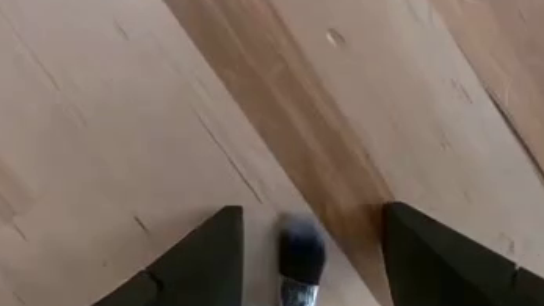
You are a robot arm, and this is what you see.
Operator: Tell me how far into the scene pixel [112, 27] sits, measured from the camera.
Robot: 0.096 meters
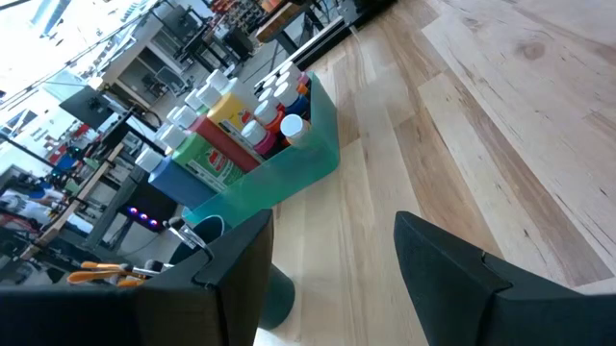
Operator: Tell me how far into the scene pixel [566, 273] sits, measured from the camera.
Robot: 0.178 meters
